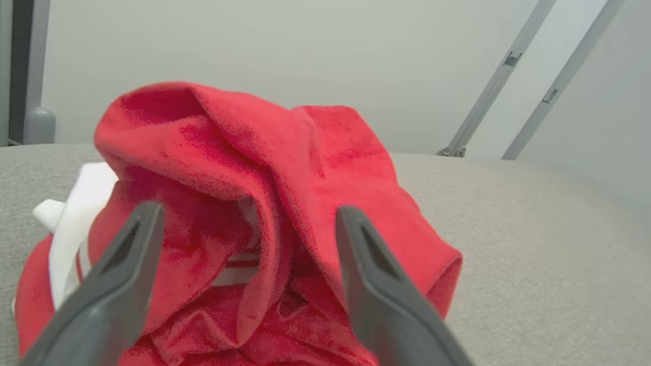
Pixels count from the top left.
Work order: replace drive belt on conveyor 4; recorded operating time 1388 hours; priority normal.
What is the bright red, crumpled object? A soft piece of fabric
Between pixel (x=44, y=66) and pixel (x=219, y=290), which is nearer the lens? Answer in a sentence. Pixel (x=219, y=290) is closest.
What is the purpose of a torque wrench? A torque wrench is used to tighten a fastener to a specified torque.
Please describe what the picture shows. The picture shows a heap of red cloth with some white material on a grey textured surface, with two gripper fingers in front of it and pale panels behind.
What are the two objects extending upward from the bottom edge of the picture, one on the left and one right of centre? They are the two grey fingers of a gripper.
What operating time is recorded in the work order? The recorded operating time is 1388 hours.
